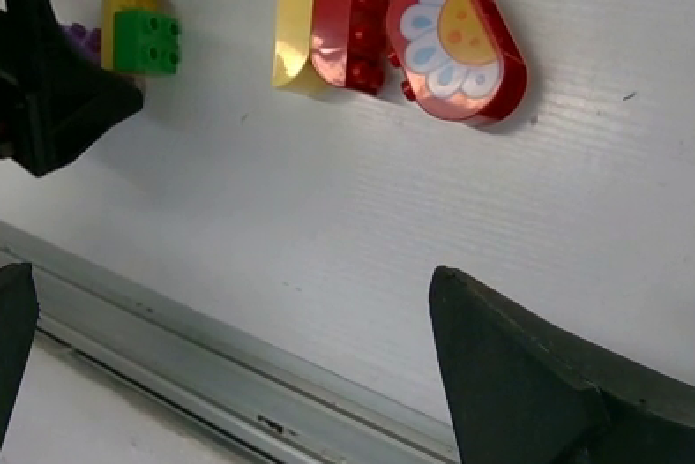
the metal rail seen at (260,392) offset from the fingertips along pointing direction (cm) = 7
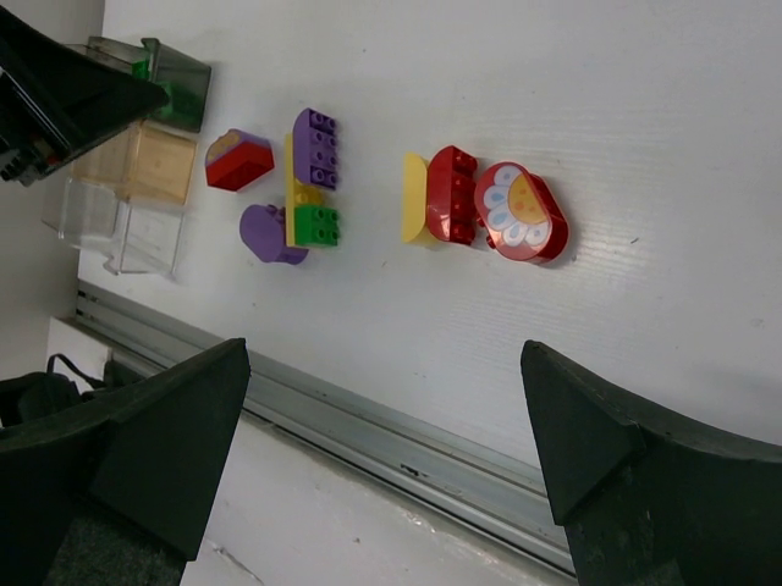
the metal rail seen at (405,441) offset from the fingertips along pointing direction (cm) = 7
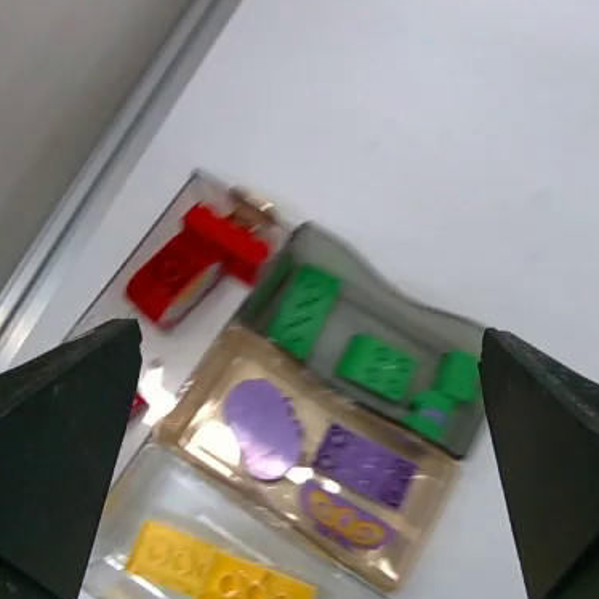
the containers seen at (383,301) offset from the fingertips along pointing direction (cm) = 18
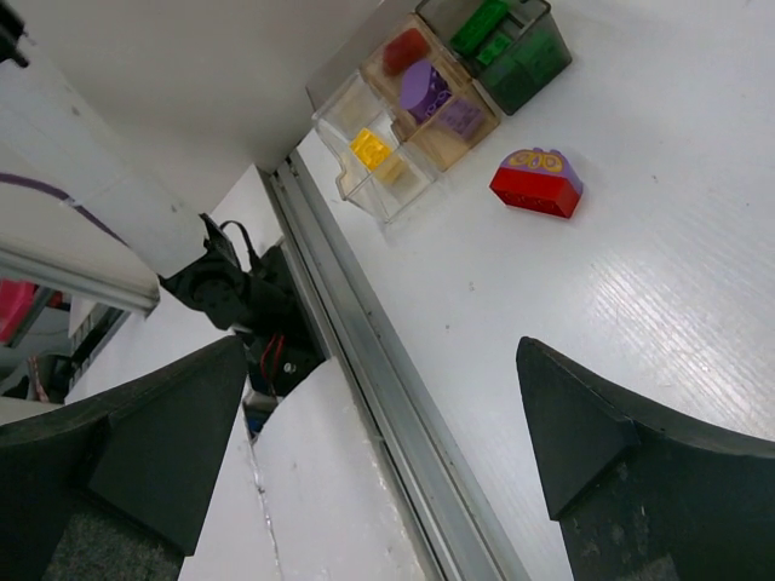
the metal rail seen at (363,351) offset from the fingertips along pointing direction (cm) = 17
